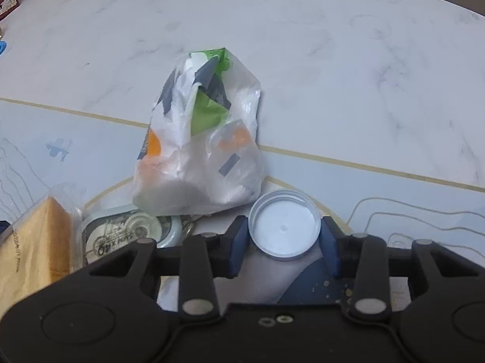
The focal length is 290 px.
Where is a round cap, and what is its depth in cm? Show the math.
Pixel: (283, 220)
Edges: (254, 242), (314, 204)
Span in pixels = √((314 - 254)² + (242 - 204)²) = 71 px
True span ≈ 3.8 cm
Depth = focal length × true span / span in pixels = 290 × 3.8 / 71 = 15.5 cm
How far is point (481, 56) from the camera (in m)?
0.263
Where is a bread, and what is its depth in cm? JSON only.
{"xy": [46, 257], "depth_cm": 11.4}
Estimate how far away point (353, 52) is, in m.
0.252
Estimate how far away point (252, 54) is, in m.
0.249
